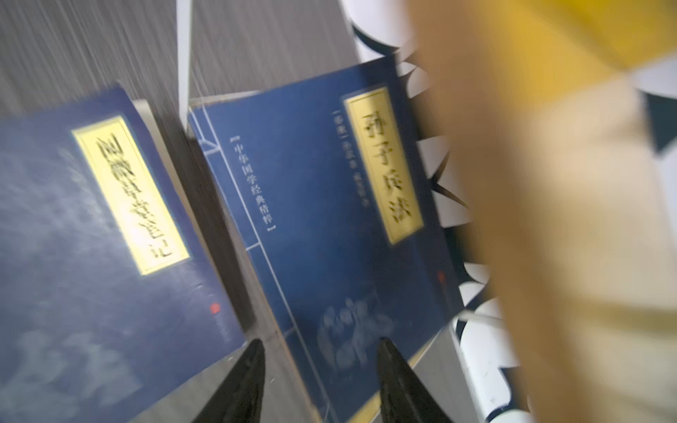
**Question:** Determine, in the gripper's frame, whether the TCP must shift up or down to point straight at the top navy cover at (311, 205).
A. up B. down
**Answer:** A

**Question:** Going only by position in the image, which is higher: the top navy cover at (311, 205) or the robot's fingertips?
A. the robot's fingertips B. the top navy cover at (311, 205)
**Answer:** B

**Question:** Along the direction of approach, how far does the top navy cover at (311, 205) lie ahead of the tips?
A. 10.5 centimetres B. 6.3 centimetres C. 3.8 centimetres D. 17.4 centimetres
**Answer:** B

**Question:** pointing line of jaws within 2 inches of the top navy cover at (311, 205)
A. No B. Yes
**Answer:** B

